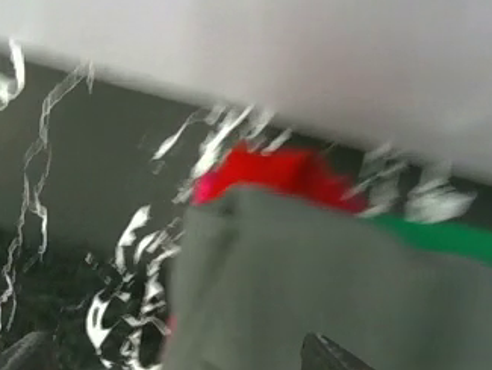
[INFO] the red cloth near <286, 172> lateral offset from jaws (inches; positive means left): -2
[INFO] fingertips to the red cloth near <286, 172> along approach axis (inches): 5
